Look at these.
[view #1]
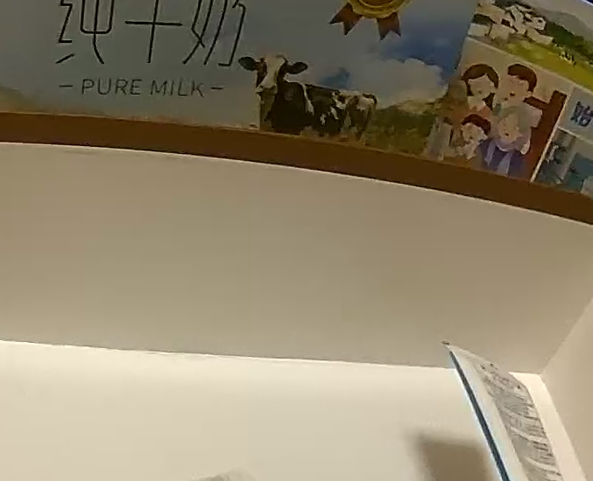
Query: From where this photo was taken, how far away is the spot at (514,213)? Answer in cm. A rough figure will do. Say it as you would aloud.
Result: twenty-eight centimetres
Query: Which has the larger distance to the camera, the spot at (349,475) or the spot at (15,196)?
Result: the spot at (349,475)
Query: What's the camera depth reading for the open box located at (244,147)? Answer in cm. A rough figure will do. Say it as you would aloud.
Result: twenty-four centimetres
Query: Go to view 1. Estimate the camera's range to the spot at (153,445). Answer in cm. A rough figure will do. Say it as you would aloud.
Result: twenty-six centimetres
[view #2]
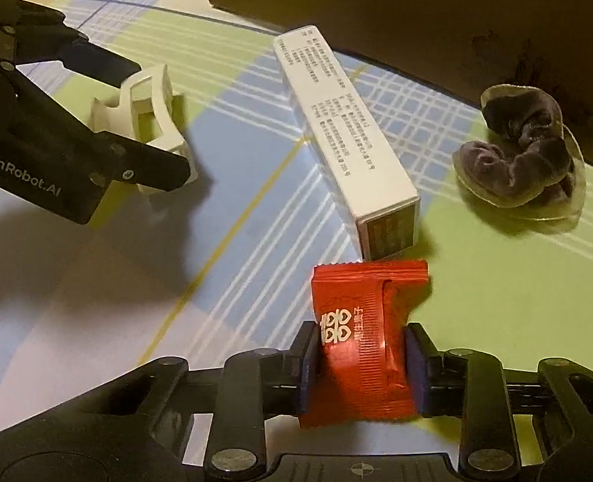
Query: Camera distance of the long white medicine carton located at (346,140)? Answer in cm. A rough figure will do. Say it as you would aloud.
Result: seventeen centimetres
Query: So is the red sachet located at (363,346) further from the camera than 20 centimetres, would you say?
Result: no
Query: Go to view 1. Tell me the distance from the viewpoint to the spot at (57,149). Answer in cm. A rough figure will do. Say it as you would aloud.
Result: twenty-three centimetres
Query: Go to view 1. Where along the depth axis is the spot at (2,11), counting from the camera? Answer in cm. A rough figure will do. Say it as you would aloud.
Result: twenty-six centimetres
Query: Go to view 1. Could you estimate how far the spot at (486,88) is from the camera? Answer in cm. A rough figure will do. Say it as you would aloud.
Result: forty-four centimetres
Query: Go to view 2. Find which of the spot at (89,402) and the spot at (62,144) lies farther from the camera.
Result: the spot at (62,144)
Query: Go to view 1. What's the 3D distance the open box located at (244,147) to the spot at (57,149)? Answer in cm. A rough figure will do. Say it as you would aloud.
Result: seven centimetres
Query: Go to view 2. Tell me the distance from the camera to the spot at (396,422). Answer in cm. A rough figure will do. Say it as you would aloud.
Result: sixteen centimetres
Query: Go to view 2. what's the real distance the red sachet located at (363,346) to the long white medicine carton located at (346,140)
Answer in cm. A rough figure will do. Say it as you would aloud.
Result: eight centimetres
